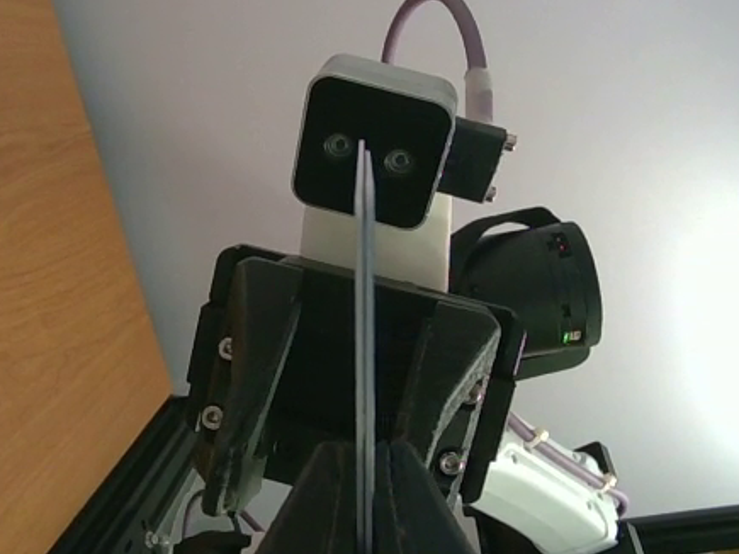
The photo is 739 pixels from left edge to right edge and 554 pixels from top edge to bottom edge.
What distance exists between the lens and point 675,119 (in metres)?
0.73

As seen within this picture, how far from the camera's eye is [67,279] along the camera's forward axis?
25.19 inches

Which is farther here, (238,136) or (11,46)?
(238,136)

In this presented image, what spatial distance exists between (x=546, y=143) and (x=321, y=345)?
2.025ft

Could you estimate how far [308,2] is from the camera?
733 millimetres

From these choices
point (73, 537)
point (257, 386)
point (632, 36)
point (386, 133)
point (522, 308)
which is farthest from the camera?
point (632, 36)

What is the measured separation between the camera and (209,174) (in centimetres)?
79.7

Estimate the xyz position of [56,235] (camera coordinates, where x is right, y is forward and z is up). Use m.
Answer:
(-0.303, 0.632, 0.040)

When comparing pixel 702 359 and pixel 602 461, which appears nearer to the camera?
pixel 602 461

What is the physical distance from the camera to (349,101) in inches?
7.15

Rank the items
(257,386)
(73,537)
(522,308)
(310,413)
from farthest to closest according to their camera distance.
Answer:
1. (73,537)
2. (522,308)
3. (310,413)
4. (257,386)

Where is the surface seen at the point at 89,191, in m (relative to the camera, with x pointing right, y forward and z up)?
(-0.304, 0.706, 0.093)

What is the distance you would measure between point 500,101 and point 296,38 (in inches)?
9.57

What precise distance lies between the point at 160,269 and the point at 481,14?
492 millimetres

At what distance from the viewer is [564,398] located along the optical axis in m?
0.85

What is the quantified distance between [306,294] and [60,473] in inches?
19.09

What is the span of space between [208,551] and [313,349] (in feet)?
1.40

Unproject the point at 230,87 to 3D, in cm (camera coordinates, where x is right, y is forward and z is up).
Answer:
(-16.4, 76.7, 22.3)

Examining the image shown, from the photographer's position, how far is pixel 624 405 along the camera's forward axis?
0.84 meters

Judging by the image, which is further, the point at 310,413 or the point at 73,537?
the point at 73,537

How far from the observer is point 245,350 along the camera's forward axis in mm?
160

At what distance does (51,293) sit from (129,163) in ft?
0.80

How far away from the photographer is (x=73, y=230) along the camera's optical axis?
66.4 centimetres
